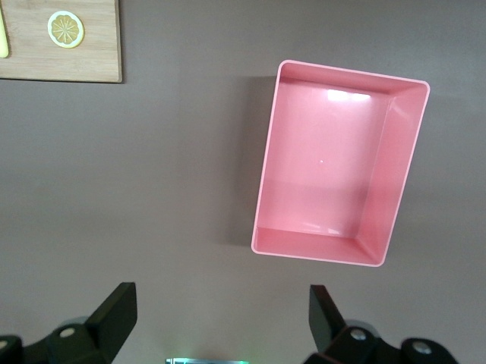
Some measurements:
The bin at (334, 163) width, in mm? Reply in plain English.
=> It's about 250 mm across.
